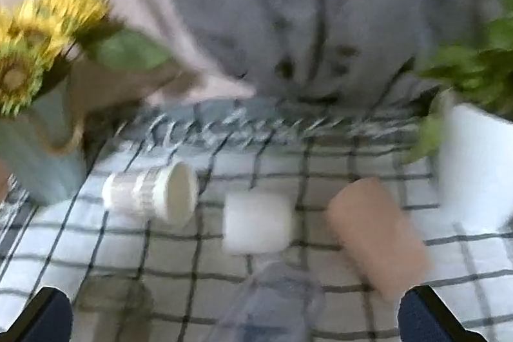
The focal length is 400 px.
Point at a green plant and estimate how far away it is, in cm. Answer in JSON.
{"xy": [506, 75], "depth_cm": 32.3}
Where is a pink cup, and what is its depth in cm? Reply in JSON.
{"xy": [377, 239], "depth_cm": 35.1}
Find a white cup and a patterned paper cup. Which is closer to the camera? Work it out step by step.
White cup: at (258, 221), depth ≈ 39.0 cm
Patterned paper cup: at (151, 193), depth ≈ 44.1 cm
Compare the depths: 39.0 < 44.1
Answer: white cup
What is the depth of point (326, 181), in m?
0.49
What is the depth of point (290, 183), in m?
0.49
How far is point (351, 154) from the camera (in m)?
0.52
